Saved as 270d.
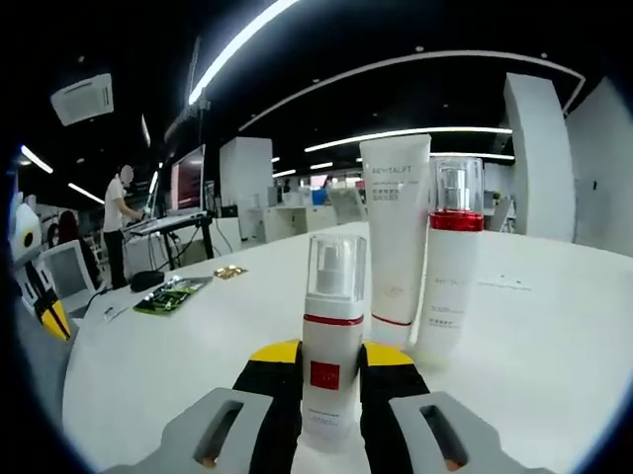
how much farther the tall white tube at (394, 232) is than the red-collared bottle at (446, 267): 3.0 cm.
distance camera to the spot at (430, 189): 13.4 cm.
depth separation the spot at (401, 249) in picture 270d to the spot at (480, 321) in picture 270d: 3.8 cm.
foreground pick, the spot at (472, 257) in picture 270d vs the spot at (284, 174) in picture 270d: The spot at (472, 257) in picture 270d.
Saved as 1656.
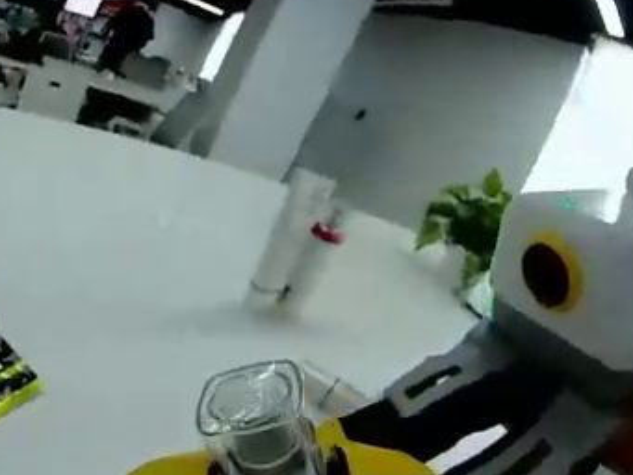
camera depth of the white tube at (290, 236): 44.9 cm.
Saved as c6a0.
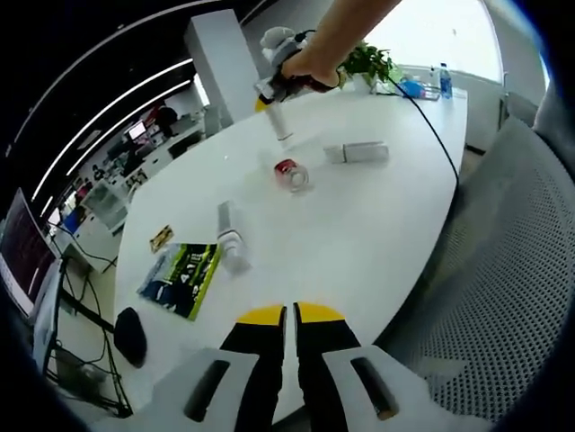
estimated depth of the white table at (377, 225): 21.2 cm.
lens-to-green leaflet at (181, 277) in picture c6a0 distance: 23.1 cm.
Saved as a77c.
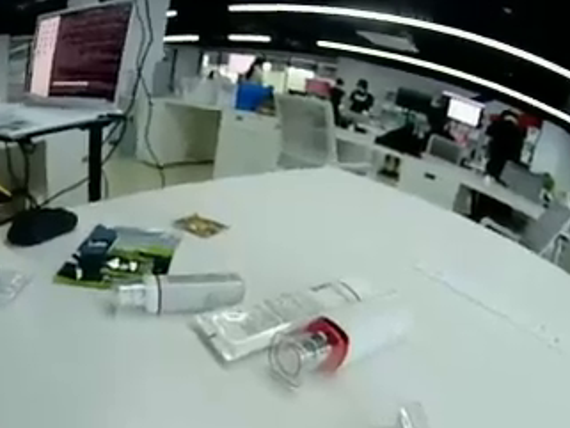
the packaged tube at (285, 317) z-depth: 31.4 cm.
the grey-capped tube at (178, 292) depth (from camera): 31.1 cm.
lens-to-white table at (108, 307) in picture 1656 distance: 34.5 cm.
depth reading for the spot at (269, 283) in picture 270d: 36.0 cm.
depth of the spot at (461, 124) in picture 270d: 319.3 cm.
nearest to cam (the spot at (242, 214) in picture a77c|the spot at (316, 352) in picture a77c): The spot at (316, 352) in picture a77c.
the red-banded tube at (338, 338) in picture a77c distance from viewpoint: 27.4 cm.
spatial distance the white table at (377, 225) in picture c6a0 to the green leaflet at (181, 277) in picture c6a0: 27.2 cm.
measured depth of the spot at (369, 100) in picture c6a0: 69.9 cm.
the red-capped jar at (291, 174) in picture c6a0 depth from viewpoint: 29.7 cm.
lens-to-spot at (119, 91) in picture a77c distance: 65.3 cm.
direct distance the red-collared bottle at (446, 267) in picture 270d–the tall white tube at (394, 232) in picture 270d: 4.8 cm.
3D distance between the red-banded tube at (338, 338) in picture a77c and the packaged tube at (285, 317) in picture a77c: 5.8 cm.
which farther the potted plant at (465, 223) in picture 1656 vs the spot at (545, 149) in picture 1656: The spot at (545, 149) in picture 1656.
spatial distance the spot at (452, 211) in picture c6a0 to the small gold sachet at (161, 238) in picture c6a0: 51.5 cm.
